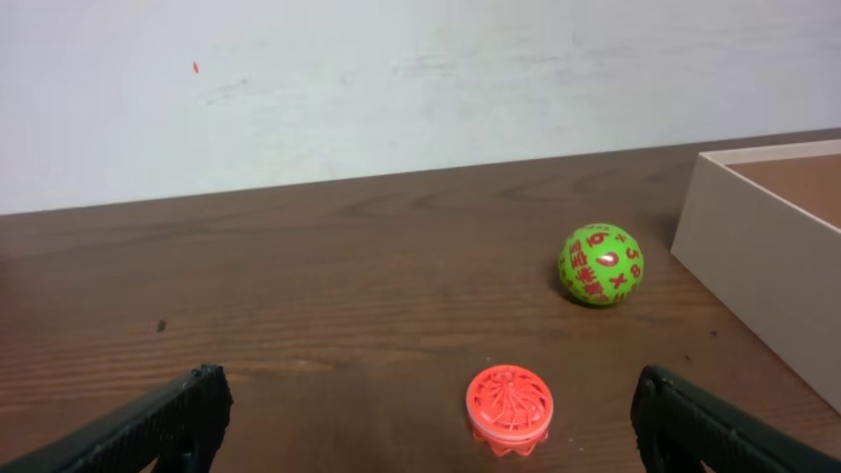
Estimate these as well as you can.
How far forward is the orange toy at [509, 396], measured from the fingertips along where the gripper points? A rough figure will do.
about 5 inches
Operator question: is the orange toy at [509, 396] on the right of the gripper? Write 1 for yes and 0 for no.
1
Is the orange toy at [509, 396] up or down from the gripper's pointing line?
down
